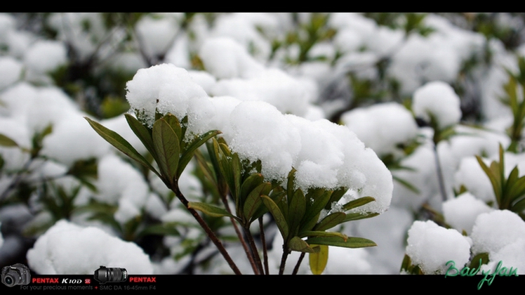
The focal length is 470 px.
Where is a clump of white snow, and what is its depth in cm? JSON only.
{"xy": [84, 252], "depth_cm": 37.7}
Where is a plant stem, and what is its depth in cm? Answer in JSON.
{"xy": [205, 228], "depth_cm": 31.1}
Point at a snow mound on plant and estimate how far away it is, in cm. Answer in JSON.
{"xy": [267, 135], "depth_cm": 29.7}
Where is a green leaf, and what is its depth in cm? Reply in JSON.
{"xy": [120, 144], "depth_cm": 30.0}
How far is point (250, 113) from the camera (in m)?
0.30
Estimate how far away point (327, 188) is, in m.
0.30
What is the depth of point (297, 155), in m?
0.31
